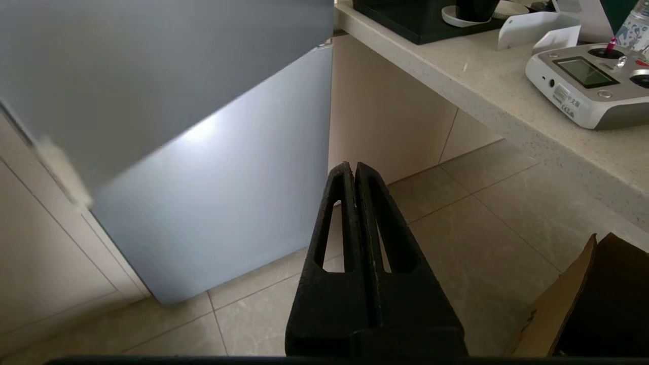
In camera coordinates, the tiled floor at (x=481, y=228) has a depth of 133.0 centimetres.
Measured in 3D, the distance from point (x=187, y=136) to the tiled floor at (x=481, y=228) is 114.5 centimetres.
In terms of distance to the camera, between point (x=40, y=264) and point (x=212, y=342) the larger belongs to point (x=212, y=342).
From the lens, point (x=187, y=136) is about 71.9 centimetres away.
In this image, the depth of point (x=231, y=189) is roughly 87.4 centimetres.
The depth of point (x=395, y=98) is 108.7 centimetres.
